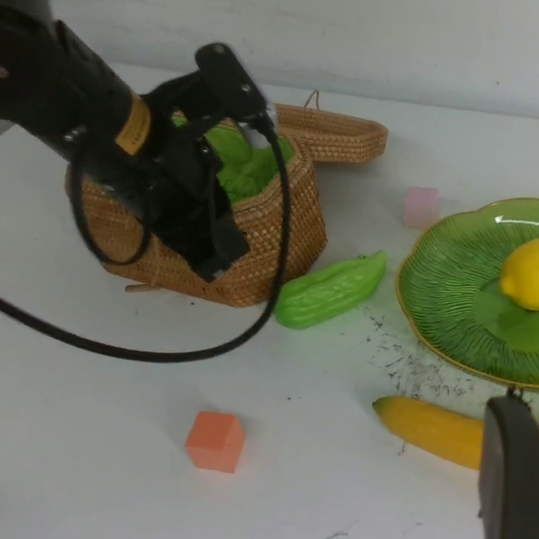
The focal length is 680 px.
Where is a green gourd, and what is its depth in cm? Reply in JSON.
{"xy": [320, 294], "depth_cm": 66.8}
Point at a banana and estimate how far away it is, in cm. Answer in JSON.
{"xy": [439, 431], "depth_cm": 54.2}
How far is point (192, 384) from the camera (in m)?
0.66
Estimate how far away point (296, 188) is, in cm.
67.9
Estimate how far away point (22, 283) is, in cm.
82.1
